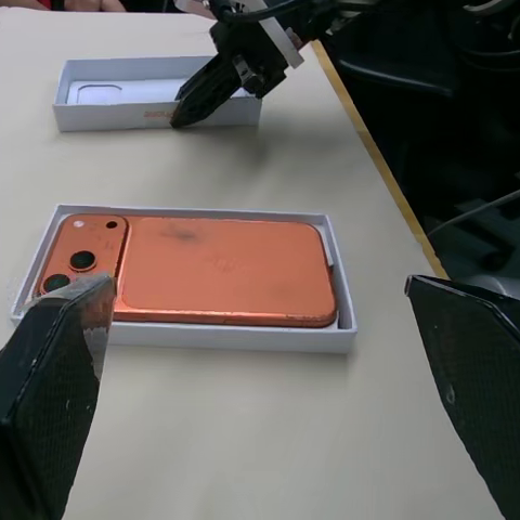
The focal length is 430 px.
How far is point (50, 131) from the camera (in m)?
0.358
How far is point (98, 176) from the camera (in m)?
0.318
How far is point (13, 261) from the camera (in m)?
0.254
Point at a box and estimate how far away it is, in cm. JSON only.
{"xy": [336, 338], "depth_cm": 21.8}
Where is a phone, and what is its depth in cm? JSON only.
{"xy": [208, 271], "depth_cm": 24.0}
